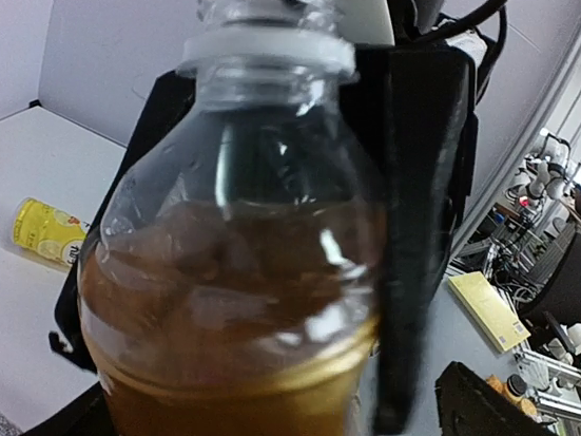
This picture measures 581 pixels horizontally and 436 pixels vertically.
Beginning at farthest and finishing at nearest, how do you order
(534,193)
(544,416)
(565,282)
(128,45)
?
(534,193)
(565,282)
(128,45)
(544,416)

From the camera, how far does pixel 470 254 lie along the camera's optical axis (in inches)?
90.84

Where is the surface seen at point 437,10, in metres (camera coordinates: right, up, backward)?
(0.072, 0.101, -0.145)

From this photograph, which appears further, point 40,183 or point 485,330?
point 485,330

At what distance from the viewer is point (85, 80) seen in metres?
0.687

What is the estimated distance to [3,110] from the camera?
0.618 metres

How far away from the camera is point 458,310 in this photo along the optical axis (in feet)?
2.302

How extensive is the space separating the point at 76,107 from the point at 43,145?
168mm

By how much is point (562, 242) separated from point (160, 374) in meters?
3.275

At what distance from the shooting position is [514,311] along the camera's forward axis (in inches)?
32.09

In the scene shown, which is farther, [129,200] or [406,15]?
[406,15]

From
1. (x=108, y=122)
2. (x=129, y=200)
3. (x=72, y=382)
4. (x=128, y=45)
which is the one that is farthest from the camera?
(x=108, y=122)

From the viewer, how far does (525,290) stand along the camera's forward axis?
223.1 centimetres

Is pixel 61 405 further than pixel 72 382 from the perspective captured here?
No

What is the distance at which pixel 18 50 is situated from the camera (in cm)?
57.6

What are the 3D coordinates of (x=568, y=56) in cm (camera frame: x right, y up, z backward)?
(53.2, 30.2, -49.1)

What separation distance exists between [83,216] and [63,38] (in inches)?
18.79

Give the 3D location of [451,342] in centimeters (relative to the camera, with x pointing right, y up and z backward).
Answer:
(30.6, -23.9, -61.1)

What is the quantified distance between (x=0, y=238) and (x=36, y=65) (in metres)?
0.510

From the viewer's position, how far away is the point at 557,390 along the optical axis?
566mm

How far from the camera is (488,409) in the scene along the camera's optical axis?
66 millimetres

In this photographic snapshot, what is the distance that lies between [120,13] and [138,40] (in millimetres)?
79

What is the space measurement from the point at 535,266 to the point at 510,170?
2.683 metres
